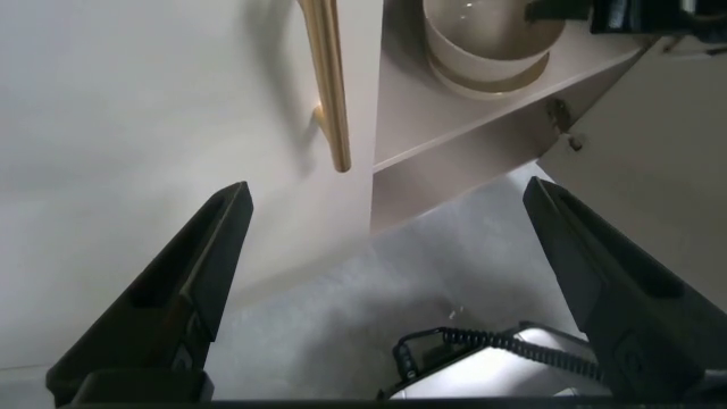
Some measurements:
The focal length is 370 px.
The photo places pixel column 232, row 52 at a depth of 0.147 m.
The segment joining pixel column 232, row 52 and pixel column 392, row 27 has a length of 0.333 m.
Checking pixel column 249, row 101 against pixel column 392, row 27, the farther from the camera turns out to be pixel column 392, row 27.
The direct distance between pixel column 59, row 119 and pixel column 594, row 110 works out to 0.585 m.
